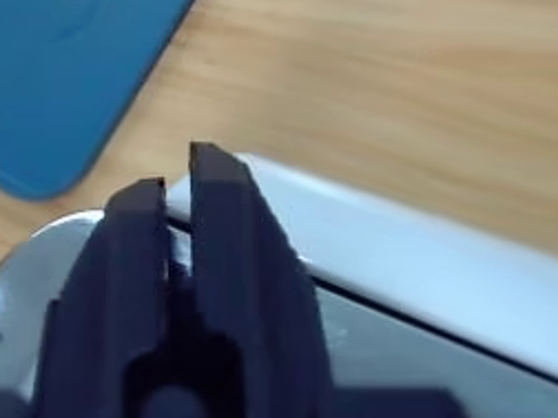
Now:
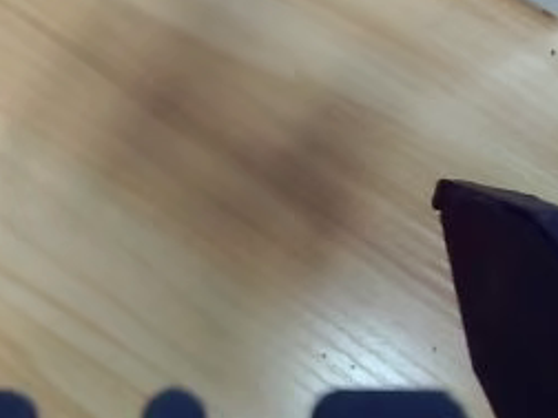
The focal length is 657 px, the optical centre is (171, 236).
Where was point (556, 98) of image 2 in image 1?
out of view
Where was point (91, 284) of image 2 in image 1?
out of view
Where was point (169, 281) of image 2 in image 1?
out of view
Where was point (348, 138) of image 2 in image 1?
out of view
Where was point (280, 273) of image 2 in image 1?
out of view
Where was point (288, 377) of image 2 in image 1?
out of view
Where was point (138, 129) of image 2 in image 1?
out of view
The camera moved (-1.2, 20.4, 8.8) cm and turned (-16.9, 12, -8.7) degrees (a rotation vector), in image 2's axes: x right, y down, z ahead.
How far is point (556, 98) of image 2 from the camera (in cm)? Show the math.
Match in image 1: out of view, so can't triangulate
Depth by eye ~ 21.4 cm
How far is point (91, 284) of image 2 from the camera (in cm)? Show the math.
Match in image 1: out of view, so can't triangulate
Depth by eye ~ 23.3 cm
